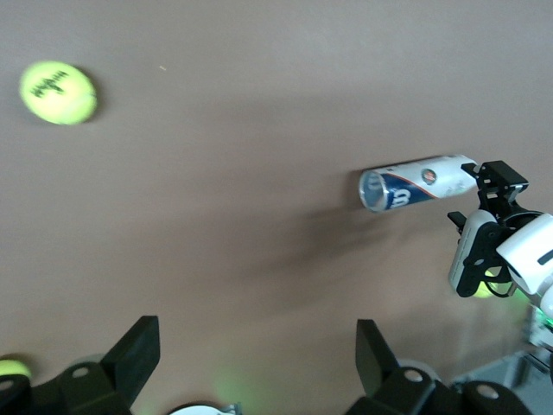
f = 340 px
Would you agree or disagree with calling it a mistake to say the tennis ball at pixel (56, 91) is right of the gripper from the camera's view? Agree
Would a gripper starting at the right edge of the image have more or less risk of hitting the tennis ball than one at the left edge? Less
